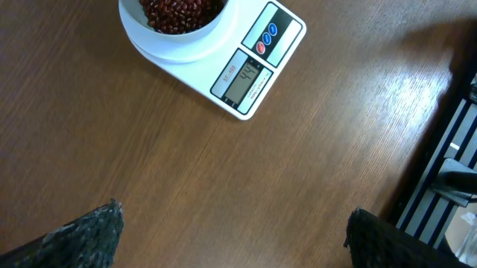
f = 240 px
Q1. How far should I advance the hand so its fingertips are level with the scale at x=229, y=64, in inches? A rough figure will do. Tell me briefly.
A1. The approach depth from the fingertips to the scale at x=229, y=64 is about 10 in.

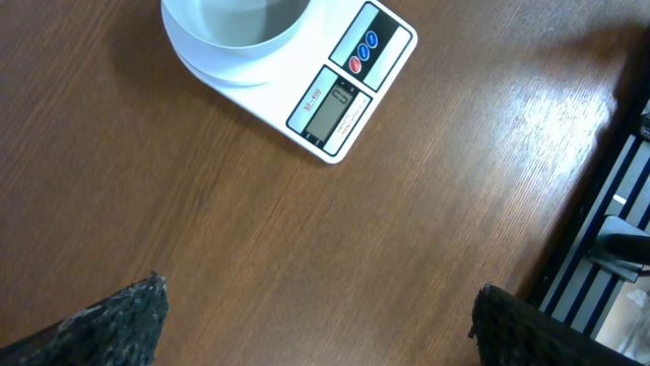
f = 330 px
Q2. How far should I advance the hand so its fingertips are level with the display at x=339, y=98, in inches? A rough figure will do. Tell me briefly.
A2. The approach depth from the fingertips to the display at x=339, y=98 is about 9 in.

